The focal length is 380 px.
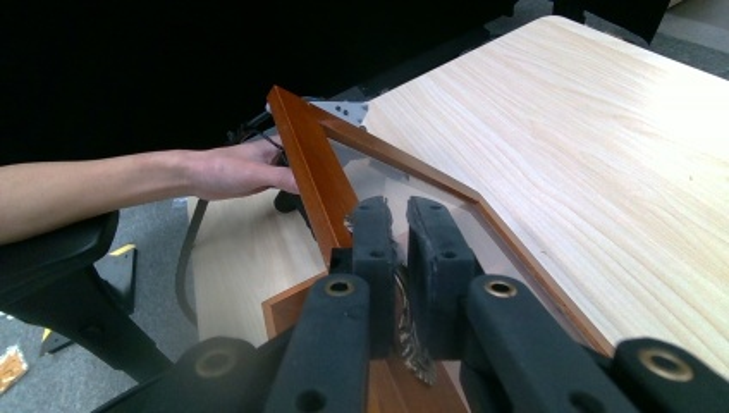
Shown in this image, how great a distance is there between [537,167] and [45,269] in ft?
1.61

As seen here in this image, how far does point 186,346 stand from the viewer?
117.2 centimetres

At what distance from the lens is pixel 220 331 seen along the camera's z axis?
0.37 m

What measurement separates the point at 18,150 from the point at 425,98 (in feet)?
2.35

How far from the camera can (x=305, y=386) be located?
5.0 centimetres

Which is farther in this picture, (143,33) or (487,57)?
(143,33)

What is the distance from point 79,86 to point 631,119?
829 millimetres

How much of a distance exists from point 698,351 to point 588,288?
73 millimetres

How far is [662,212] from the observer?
32.1 centimetres

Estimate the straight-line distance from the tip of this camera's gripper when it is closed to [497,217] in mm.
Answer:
261

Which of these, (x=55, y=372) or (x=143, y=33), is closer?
(x=143, y=33)

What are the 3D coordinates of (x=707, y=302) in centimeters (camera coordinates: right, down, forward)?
(24.9, 6.9, 26.9)

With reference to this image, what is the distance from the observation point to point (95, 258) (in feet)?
1.19

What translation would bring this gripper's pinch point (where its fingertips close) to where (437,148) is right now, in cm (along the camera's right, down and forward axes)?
(7.9, -7.5, 33.6)

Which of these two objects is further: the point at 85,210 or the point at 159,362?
the point at 159,362

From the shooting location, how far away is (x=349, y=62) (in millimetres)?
831

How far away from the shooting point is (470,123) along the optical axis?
46.0 centimetres

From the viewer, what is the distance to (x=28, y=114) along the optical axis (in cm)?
63.7

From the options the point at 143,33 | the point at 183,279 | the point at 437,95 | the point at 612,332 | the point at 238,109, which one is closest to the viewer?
the point at 612,332

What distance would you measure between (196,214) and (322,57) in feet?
1.63

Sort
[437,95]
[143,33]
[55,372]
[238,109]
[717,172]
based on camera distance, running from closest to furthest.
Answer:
1. [717,172]
2. [437,95]
3. [143,33]
4. [238,109]
5. [55,372]

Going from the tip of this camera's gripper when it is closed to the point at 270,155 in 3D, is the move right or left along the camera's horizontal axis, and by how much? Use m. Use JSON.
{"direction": "left", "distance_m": 0.099}

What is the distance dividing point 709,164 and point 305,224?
15.60 inches

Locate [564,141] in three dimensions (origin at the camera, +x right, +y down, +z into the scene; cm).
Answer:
(21.6, -6.9, 40.0)

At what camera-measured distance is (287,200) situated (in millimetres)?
435

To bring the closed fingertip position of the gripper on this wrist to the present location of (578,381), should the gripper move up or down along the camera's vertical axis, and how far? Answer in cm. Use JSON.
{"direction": "down", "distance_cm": 1.7}

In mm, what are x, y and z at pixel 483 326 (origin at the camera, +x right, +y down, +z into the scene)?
(21, 21, 66)
